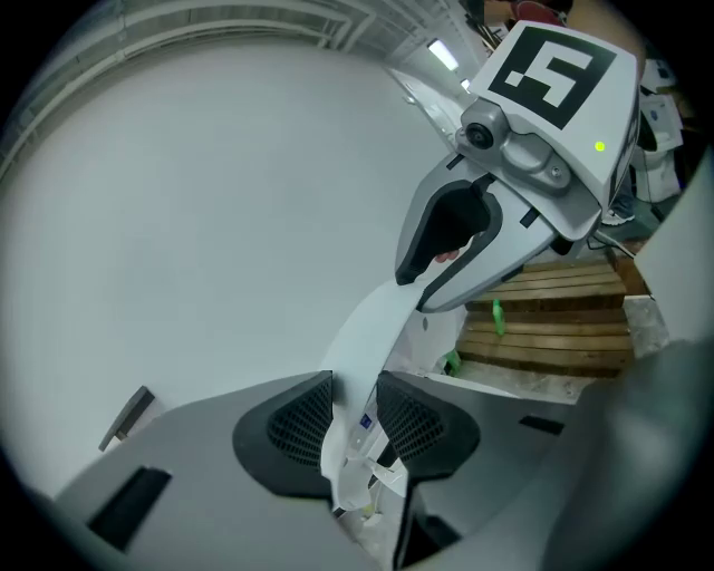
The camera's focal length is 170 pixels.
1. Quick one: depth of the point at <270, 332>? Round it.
46 cm
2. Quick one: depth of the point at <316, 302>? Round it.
54 cm
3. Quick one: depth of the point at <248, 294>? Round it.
44 cm
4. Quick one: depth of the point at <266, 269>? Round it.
47 cm
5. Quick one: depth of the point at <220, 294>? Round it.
39 cm
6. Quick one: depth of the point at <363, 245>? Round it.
65 cm
